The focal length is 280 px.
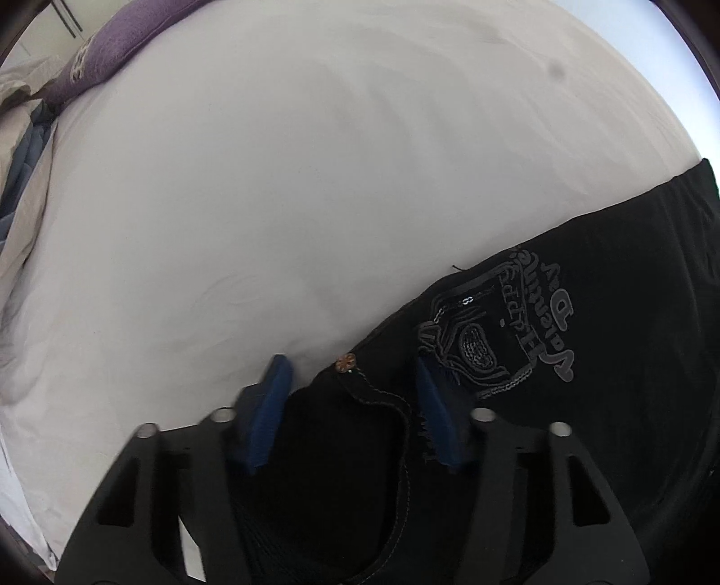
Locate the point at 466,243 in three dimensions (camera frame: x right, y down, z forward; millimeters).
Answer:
(56, -27, 134)

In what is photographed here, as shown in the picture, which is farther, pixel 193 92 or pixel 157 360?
pixel 193 92

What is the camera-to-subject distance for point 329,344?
128 mm

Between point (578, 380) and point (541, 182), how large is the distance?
0.120m

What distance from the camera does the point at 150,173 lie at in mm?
160

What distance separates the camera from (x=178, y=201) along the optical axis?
15.1 centimetres

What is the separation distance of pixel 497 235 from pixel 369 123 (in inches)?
4.06

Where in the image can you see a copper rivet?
[346,362]

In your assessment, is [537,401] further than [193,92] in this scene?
No

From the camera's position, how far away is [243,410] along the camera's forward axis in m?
0.072

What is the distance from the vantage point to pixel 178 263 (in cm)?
14.2

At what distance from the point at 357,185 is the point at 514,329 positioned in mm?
110

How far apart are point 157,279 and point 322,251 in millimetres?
106

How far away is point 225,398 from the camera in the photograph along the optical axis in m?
0.125

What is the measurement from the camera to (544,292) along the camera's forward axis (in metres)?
0.120

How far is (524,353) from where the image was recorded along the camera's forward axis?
11.8 cm

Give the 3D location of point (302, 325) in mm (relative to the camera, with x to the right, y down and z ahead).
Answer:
(-26, 14, 131)
